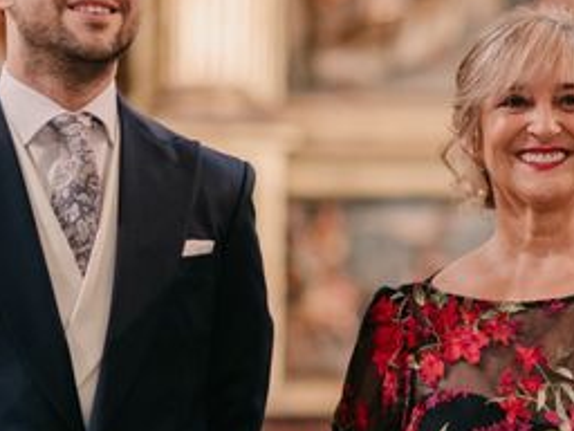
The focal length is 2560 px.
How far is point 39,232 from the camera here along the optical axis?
3466 mm

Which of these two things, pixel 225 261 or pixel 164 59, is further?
pixel 164 59

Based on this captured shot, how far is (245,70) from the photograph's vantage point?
10.9 m

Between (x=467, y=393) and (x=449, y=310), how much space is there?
0.49ft

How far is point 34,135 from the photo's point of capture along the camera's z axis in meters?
3.52

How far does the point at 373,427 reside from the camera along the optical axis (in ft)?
12.1

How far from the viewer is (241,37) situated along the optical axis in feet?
35.9

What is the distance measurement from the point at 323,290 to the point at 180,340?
747cm

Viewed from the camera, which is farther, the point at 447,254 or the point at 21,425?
the point at 447,254

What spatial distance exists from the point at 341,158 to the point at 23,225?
7588 mm

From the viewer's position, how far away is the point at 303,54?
1129 centimetres

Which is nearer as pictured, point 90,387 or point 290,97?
point 90,387

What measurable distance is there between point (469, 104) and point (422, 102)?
7.48m

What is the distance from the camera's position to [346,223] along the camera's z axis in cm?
1097

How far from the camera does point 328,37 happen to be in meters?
11.3

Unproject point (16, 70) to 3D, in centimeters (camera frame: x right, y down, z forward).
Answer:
(-37, -20, 353)

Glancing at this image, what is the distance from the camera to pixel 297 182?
433 inches

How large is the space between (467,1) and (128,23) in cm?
790

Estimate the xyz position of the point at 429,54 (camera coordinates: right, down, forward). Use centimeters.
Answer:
(62, -70, 1123)

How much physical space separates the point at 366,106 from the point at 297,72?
356 mm

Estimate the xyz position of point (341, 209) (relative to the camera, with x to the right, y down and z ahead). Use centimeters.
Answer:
(24, -2, 1097)
